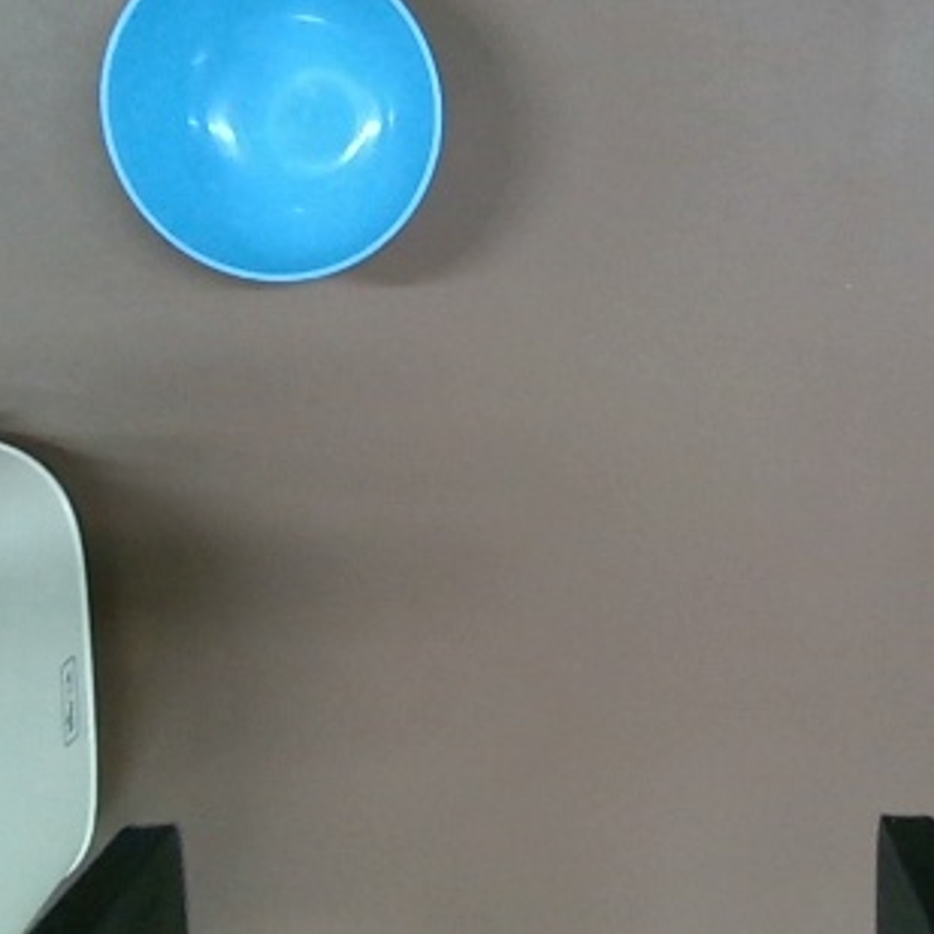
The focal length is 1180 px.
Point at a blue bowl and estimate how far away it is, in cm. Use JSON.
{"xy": [270, 92], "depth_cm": 50.7}
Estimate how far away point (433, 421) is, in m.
0.547
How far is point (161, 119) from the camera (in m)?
0.485
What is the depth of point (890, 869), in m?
0.141
